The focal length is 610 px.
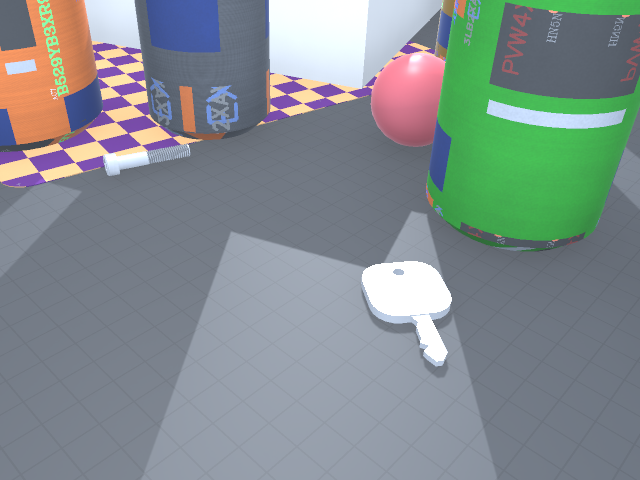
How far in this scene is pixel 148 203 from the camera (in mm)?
243

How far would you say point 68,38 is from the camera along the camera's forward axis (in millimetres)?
263

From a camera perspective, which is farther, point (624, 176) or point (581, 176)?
point (624, 176)

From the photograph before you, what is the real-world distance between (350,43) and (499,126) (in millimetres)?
167

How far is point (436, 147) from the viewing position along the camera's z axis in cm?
22.8

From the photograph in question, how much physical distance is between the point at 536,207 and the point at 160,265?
0.131 metres

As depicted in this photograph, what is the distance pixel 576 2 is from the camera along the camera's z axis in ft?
0.555

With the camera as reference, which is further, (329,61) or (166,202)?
(329,61)

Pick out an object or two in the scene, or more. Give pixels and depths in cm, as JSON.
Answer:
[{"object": "bolt", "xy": [143, 158], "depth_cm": 26.2}, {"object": "key", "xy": [410, 300], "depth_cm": 19.5}]

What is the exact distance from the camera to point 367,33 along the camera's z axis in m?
0.337

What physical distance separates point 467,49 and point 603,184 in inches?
2.65

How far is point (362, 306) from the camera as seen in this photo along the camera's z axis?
197mm

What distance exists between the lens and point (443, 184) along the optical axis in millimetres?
225

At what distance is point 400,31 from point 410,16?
0.024 metres

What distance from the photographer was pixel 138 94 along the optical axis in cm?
33.4

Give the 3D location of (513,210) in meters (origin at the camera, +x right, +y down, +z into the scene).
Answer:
(0.067, -0.010, 0.209)

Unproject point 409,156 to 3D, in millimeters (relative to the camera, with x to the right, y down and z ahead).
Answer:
(42, -39, 285)

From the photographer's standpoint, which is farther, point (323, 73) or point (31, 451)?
point (323, 73)
